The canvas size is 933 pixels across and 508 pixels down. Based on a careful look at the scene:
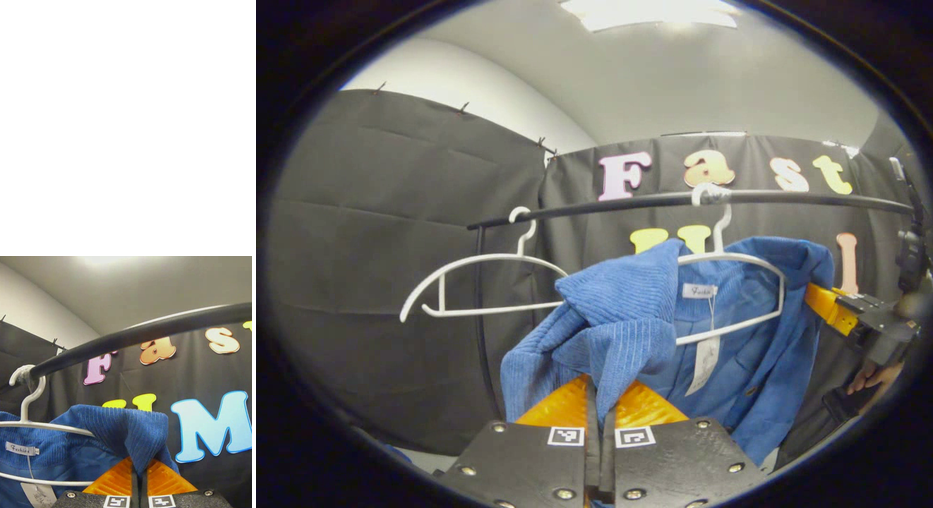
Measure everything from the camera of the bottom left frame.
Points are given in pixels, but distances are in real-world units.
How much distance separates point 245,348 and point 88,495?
903mm

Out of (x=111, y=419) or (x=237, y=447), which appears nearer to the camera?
(x=111, y=419)

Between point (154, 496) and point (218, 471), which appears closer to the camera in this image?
point (154, 496)

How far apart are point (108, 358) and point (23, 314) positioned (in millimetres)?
1647

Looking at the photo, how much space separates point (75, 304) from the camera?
2.173 metres

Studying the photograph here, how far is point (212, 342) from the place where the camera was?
73.0cm

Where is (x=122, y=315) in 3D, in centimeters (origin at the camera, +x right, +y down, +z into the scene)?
(-8.2, -135.6, 252.3)

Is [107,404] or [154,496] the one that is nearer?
[154,496]

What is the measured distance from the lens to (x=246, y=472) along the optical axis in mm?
360

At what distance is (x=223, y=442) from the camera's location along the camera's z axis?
1.528 ft

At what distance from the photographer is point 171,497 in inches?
2.39

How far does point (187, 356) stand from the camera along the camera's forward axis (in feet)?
2.487

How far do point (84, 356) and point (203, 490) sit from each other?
0.491 feet

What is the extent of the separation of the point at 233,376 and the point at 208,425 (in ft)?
0.945

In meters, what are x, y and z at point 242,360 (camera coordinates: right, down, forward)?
(0.578, -0.124, 0.592)

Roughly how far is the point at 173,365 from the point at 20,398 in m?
0.993

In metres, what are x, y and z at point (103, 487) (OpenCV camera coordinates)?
(-0.018, 0.082, 0.081)

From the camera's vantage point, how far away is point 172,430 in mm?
596

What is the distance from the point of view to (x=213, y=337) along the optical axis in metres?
0.742

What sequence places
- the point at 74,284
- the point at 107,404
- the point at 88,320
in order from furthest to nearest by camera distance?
1. the point at 88,320
2. the point at 74,284
3. the point at 107,404

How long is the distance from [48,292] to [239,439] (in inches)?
114.03

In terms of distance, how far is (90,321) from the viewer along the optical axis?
8.789 ft

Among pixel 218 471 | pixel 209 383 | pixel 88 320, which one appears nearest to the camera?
pixel 218 471
